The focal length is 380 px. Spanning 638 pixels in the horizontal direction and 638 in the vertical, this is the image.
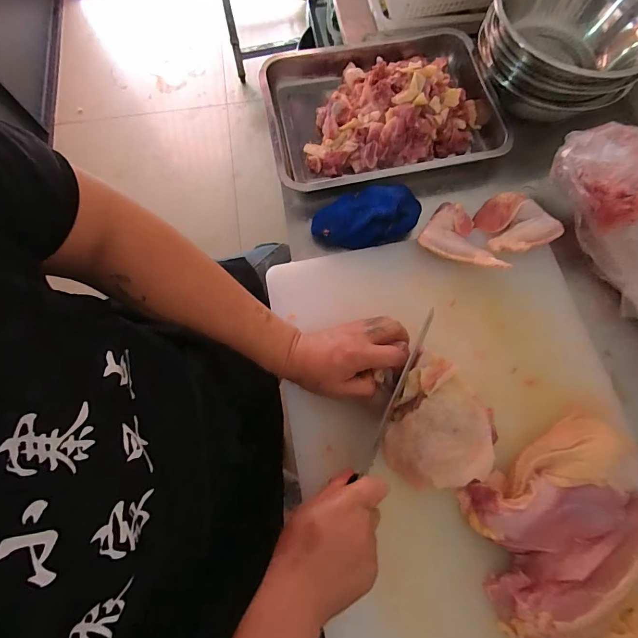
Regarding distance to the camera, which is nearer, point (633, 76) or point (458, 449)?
point (458, 449)

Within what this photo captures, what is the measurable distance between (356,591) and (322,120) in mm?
597

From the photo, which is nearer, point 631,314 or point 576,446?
point 576,446

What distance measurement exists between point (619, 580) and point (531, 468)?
0.362ft

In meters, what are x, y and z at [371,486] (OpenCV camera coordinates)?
(0.051, 0.160, 0.373)

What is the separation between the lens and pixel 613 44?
1.768 ft

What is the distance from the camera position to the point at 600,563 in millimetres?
378

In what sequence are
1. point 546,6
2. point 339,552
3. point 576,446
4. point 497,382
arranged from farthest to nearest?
1. point 546,6
2. point 497,382
3. point 576,446
4. point 339,552

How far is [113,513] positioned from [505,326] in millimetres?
463

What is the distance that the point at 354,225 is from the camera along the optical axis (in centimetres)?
50.3

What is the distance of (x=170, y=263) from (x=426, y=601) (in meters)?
0.458

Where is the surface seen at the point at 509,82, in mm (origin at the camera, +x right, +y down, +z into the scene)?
(295, -367, 561)

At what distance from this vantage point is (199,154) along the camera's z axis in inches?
60.31

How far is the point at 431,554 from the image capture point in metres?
0.462

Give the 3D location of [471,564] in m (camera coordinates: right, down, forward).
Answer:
(0.174, 0.277, 0.445)

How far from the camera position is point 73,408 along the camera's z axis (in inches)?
8.99

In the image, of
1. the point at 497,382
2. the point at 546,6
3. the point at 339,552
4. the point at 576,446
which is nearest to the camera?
the point at 339,552

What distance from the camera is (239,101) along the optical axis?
150.8 centimetres

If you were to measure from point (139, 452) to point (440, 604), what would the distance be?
0.380 meters

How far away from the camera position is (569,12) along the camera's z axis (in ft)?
1.818

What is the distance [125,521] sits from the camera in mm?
259

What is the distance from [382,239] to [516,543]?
0.377 meters
